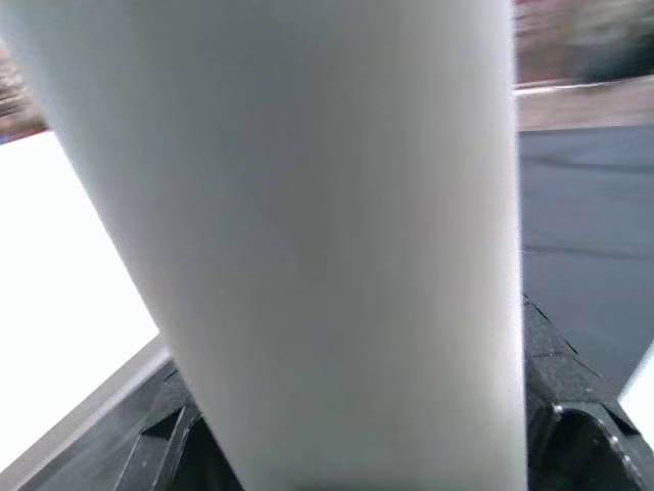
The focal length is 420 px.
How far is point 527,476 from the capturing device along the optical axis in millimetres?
61

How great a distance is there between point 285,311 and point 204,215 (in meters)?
0.013

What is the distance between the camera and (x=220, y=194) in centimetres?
3.7

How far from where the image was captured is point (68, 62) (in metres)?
0.035

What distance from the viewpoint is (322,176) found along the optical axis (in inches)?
1.47

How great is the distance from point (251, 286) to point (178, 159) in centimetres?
1.4

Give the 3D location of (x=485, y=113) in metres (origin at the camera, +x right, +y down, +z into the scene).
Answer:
(0.015, -0.012, 0.040)

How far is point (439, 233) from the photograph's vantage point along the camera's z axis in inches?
1.65

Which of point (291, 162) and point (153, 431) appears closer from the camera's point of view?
point (291, 162)

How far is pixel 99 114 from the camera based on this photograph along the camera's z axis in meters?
0.036

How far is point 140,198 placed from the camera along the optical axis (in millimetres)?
38

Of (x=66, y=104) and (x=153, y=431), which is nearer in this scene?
(x=66, y=104)

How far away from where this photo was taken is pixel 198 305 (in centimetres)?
4.3

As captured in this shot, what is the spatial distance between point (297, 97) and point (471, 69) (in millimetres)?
17

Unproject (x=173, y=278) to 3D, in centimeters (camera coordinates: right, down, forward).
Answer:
(-1.6, 0.4, 4.1)

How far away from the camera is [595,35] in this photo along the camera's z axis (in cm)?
83.9

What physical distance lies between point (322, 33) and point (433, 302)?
2.9cm

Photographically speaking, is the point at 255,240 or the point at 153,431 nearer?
the point at 255,240

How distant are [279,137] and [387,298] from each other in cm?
1.9

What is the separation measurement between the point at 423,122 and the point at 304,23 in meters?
0.013

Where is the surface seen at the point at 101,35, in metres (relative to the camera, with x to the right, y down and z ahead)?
(-0.018, -0.016, 0.032)
